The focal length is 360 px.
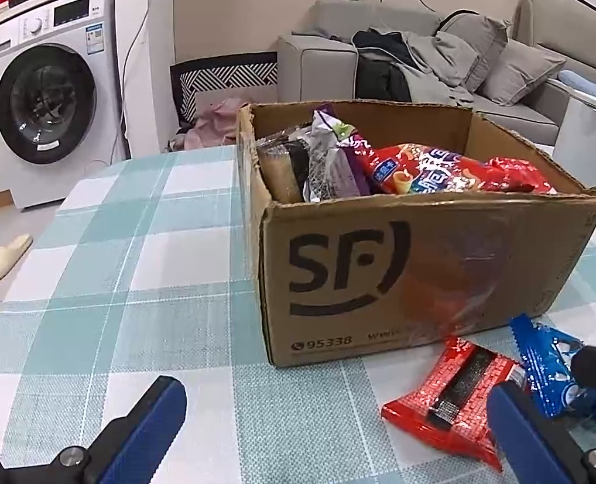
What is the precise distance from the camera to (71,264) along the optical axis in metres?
0.299

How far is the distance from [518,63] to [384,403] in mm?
1974

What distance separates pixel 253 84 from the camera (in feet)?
6.226

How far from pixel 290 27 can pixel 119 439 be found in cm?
212.9

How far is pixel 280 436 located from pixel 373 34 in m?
1.747

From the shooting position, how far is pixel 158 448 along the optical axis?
87 mm

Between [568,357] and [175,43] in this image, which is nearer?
[568,357]

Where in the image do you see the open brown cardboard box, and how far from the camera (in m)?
(422, 267), 0.176 m

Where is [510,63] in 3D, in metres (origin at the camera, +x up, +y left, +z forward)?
(0.972, -1.068, 1.474)

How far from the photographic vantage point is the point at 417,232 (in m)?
0.162

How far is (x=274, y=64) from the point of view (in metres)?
1.856

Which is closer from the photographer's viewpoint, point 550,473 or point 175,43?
point 550,473

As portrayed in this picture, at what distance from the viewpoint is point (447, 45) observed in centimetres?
139.8

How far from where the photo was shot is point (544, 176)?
225 mm

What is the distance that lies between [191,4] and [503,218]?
2.092 metres

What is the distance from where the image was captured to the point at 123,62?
119.7cm

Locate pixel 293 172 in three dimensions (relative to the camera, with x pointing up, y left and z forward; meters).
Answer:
(0.052, 0.004, 0.270)

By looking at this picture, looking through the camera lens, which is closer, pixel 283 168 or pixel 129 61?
pixel 283 168
